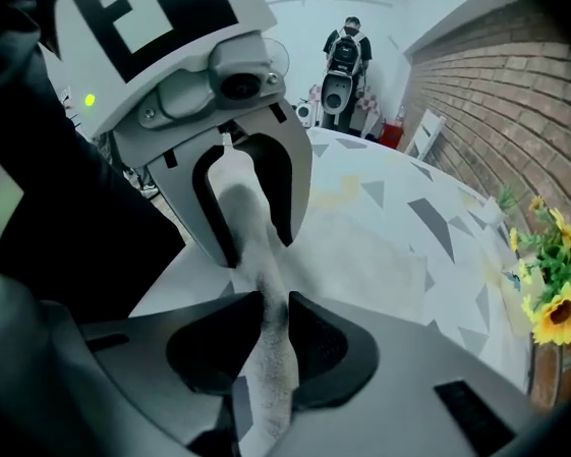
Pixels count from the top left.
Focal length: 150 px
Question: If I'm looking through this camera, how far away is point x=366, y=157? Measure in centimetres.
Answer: ~29.7 centimetres

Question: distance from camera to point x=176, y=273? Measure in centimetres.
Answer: ~14.0 centimetres

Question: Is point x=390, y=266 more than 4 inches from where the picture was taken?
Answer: Yep

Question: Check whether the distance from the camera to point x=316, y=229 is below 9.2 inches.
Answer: Yep

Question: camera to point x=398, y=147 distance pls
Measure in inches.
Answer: ~52.8 inches

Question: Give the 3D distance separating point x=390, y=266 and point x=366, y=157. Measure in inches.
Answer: ~9.9 inches

